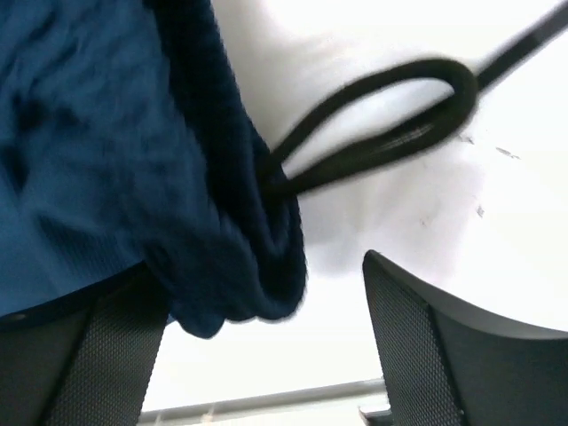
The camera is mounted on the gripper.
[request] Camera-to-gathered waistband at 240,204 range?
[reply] About 11.3 cm.
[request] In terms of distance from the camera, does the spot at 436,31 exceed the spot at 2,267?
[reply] No.
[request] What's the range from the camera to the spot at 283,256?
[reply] About 12.6 cm.
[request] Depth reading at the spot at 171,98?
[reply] About 10.0 cm.
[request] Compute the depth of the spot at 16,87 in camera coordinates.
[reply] About 11.5 cm.
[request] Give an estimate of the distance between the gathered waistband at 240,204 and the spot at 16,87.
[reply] About 8.5 cm.
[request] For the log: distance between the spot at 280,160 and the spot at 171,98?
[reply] About 4.7 cm.
